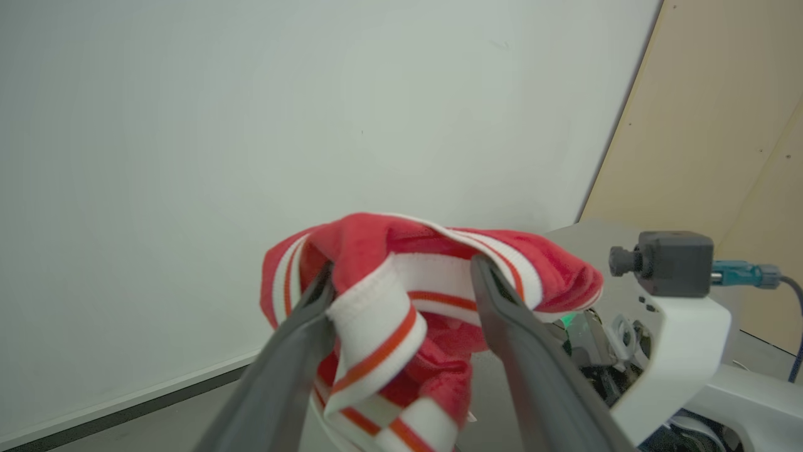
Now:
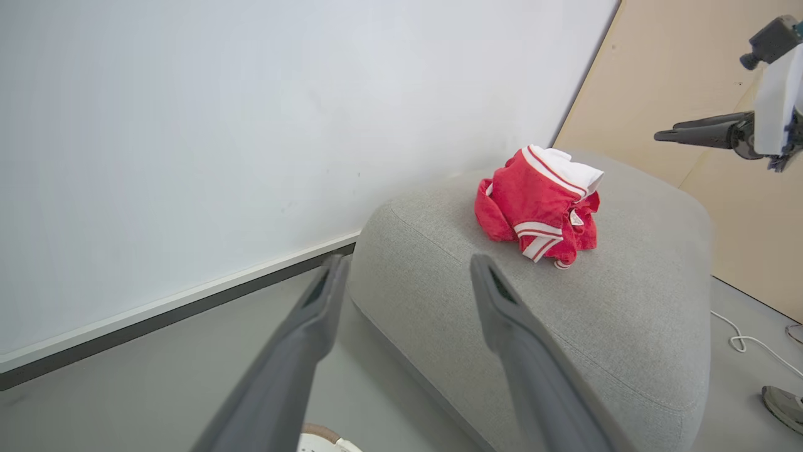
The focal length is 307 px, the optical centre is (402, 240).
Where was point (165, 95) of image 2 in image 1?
[258, 220]
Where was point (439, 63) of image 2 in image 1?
[458, 169]
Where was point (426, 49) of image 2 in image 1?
[447, 161]
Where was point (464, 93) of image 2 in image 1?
[483, 187]
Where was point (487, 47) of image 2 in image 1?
[499, 150]
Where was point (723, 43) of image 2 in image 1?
[730, 117]
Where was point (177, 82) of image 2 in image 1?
[266, 211]
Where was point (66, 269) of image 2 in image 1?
[177, 343]
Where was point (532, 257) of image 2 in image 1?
hidden
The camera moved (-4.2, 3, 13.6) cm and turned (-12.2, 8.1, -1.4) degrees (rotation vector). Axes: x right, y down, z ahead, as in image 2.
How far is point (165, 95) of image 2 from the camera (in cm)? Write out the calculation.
Same point in image 1: (258, 220)
Lens distortion: too large to triangulate
Depth ~ 41.5 cm
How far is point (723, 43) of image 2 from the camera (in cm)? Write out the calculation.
Same point in image 1: (730, 117)
Lens distortion: too large to triangulate
Depth ~ 104.7 cm
